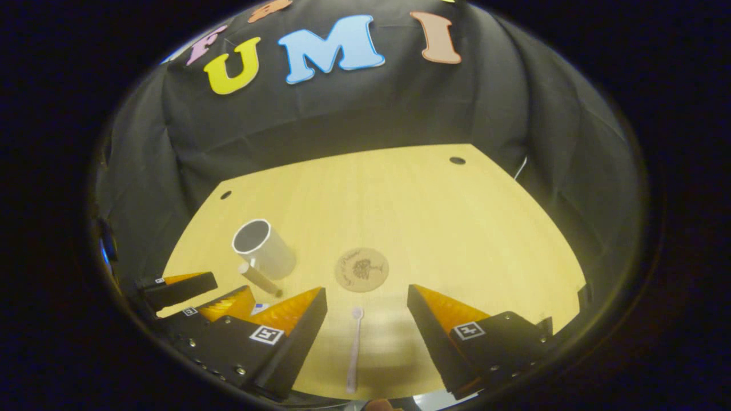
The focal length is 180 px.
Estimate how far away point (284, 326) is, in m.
0.076
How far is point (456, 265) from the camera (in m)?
0.269
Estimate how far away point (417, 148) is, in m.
0.635
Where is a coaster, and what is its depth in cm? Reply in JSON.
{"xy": [361, 267], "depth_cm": 29.4}
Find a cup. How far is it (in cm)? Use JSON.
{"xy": [277, 256], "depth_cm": 26.1}
